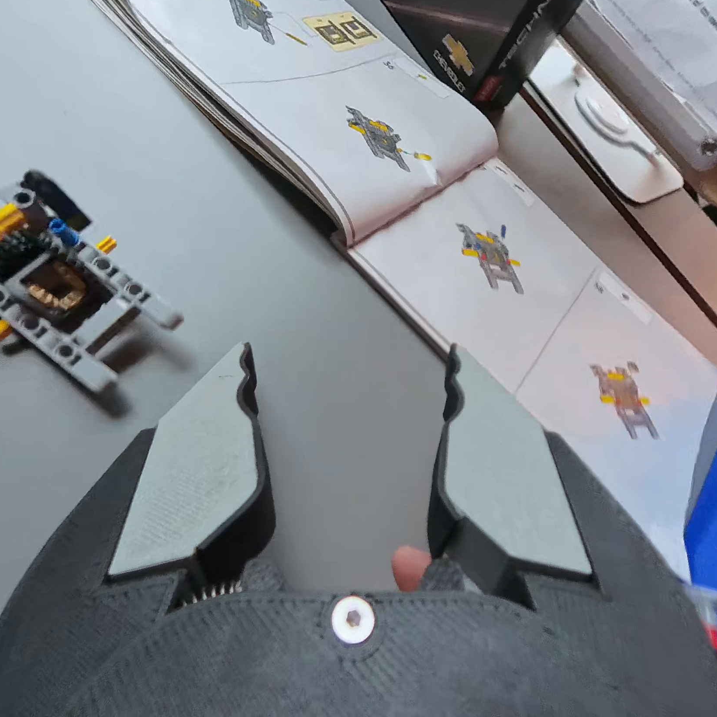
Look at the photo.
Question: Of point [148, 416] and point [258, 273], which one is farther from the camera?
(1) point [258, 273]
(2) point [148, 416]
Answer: (1)

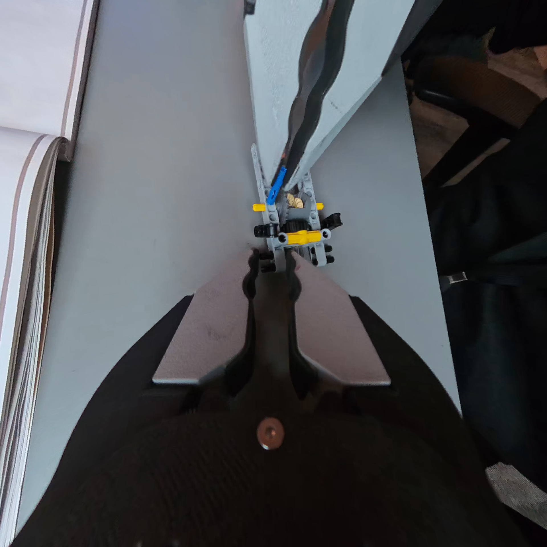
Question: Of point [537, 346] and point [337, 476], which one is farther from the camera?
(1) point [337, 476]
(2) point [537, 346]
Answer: (2)

